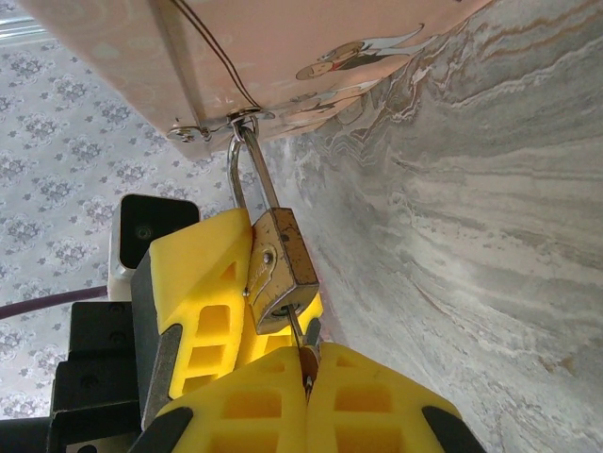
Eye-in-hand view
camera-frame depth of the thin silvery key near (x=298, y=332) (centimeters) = 10.3
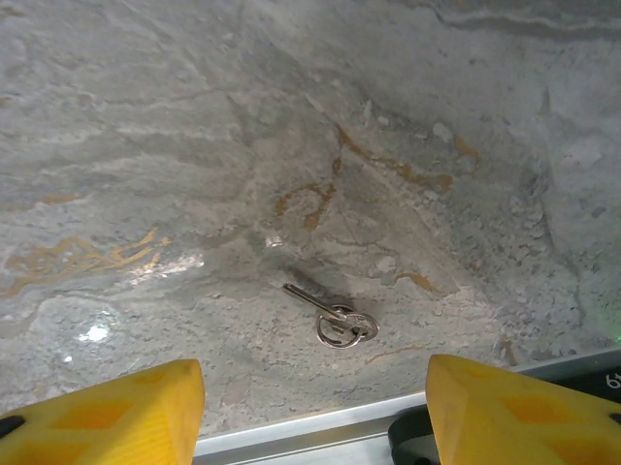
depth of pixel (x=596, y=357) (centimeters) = 13.0
